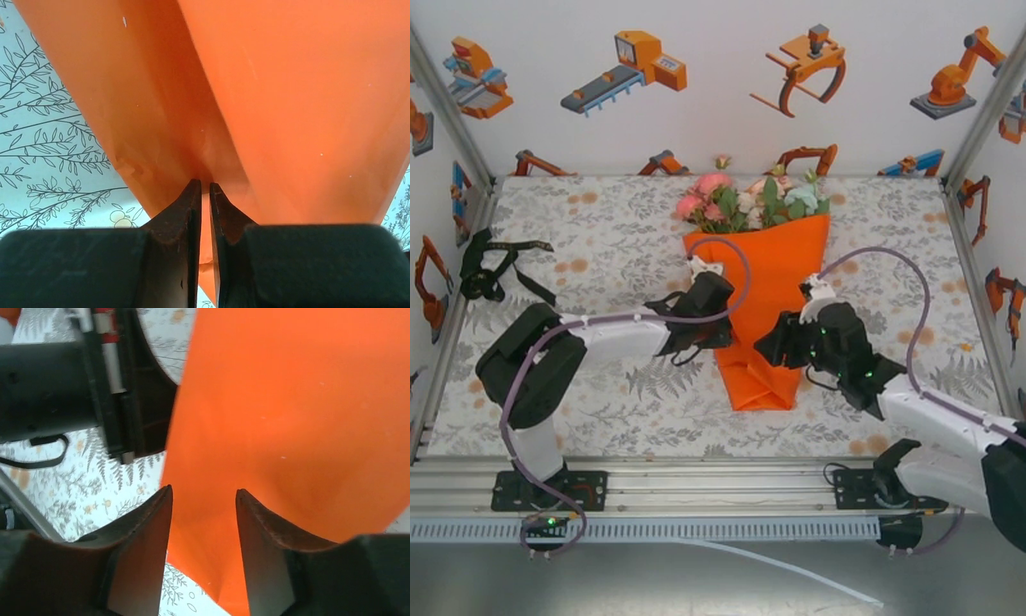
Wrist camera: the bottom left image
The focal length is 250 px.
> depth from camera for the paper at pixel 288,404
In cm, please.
The paper at pixel 288,404 sits about 18.1 centimetres away.
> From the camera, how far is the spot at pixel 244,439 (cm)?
Maybe 19.1 centimetres.
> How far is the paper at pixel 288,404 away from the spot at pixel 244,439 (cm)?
It comes to 4.0 centimetres.
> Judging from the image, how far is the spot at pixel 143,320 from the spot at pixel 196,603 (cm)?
About 34.2 centimetres.
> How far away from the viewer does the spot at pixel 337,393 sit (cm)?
17.0 centimetres from the camera.
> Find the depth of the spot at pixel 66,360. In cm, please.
Around 14.5 centimetres.
